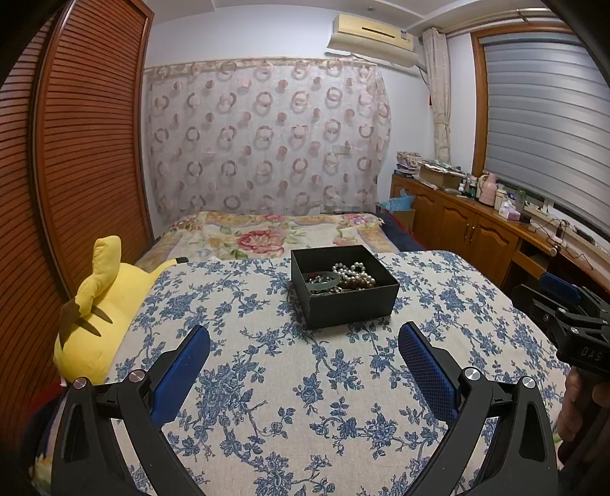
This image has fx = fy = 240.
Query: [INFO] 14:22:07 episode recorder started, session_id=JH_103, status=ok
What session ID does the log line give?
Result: The session ID is JH_103.
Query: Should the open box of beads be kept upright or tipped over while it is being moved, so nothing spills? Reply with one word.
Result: Upright
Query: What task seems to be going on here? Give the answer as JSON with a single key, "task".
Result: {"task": "handling a dark open box of beads on a cloth-covered table with a gripper"}
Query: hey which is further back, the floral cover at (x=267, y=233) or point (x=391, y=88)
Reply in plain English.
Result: Point (x=391, y=88) is deeper.
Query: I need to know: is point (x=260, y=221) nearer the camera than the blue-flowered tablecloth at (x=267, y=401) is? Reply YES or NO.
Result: NO
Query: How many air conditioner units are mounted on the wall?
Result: Just one
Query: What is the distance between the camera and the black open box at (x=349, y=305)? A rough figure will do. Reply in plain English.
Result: Roughly 29 cm from the viewpoint.
